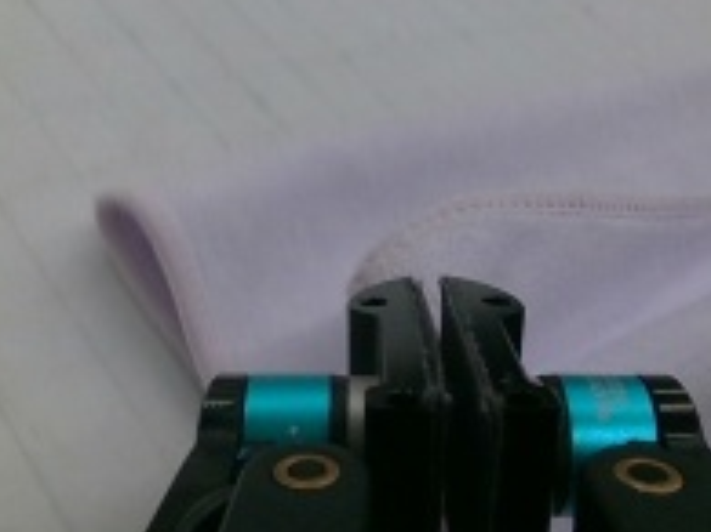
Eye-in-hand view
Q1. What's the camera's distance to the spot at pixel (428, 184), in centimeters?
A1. ~21 cm

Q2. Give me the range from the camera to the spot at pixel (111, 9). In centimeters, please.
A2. ~23 cm

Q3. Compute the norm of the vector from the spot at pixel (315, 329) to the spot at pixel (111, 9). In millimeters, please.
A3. ~124 mm

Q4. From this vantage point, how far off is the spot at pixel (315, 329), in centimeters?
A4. ~17 cm

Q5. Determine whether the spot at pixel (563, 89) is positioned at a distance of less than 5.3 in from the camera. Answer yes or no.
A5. no

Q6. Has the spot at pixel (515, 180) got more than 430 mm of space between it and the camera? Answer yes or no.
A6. no

